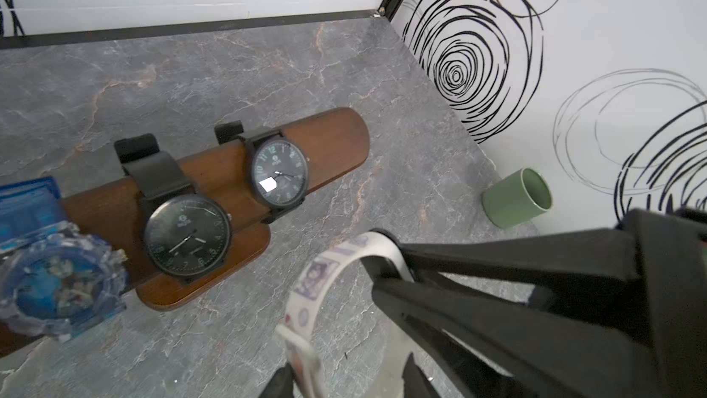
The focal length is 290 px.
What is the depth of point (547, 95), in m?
0.535
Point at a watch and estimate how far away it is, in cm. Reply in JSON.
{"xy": [57, 278], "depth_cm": 10.9}
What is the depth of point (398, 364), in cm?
12.7
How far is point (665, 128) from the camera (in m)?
0.447
